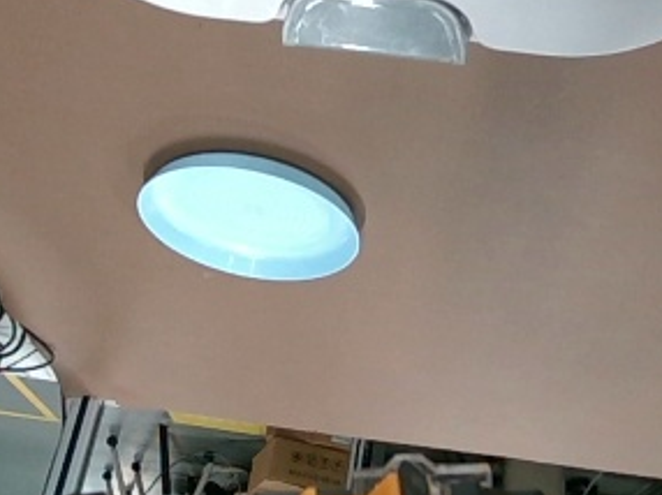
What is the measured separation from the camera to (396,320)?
35.53 inches

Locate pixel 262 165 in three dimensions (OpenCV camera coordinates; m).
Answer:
(-0.051, -0.062, 0.673)

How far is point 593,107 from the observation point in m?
0.559

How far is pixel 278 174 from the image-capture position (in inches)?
26.59

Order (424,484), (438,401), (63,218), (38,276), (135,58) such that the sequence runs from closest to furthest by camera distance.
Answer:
1. (424,484)
2. (135,58)
3. (63,218)
4. (38,276)
5. (438,401)

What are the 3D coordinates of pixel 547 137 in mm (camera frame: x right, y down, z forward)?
(146, -74, 594)

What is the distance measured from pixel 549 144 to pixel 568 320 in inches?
11.19

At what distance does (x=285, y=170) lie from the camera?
0.676 meters

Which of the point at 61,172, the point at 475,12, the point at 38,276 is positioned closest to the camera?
the point at 475,12

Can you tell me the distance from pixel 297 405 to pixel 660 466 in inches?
19.34

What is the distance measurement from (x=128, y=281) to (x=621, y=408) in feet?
1.860

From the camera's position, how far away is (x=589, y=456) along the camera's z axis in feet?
3.944

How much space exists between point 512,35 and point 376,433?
1.015 m

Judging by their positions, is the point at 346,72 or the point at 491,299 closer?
the point at 346,72

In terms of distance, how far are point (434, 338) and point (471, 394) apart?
16.5 centimetres

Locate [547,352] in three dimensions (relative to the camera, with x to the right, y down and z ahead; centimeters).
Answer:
(22.1, 10.7, 91.3)

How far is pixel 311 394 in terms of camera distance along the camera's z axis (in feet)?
3.788

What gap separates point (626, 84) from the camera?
1.750 feet

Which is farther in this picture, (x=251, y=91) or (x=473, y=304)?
(x=473, y=304)

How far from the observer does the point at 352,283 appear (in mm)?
842

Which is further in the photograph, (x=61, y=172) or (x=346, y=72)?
(x=61, y=172)

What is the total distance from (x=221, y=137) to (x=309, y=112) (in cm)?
8.1

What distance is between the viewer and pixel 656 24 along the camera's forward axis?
0.922 feet
